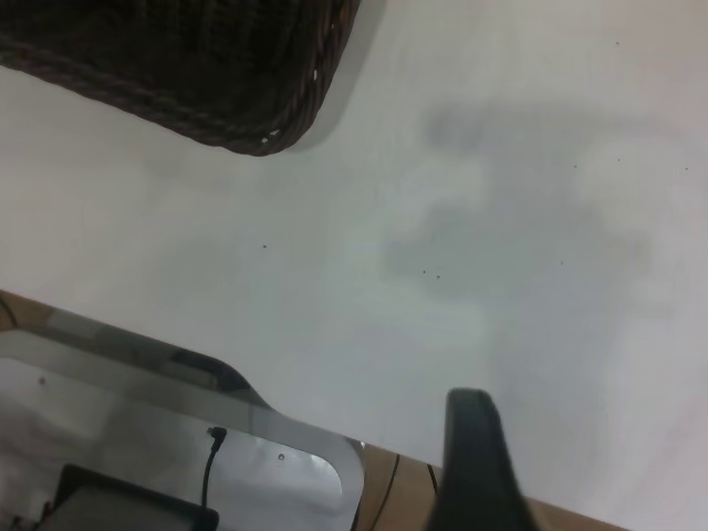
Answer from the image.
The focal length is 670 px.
If I'm looking through this camera, how far away is point (28, 137), in centimeters? No need to be exact. Answer in a sentence.
I'd say 45 centimetres.
How far does the camera sit from point (205, 436), in centimeters? No need to be exact. Tell me briefly.
80 centimetres from the camera.
Give the depth of point (622, 134) relative to the camera. (Unit: centimeters) No need to be exact. Tell me briefly.
Approximately 42 centimetres.
how far is it point (622, 134) to point (205, 436)
(Unit: centimeters) No need to be exact. Tell me briefly.
Straight line: 58 centimetres.
Is point (83, 28) farther from the camera than point (105, 354), or is it the other way around? Answer in a sentence.
That would be point (105, 354).
What's the camera depth reading for point (405, 502), in centimeters? No need to be exact. Answer in a sentence.
I'd say 114 centimetres.
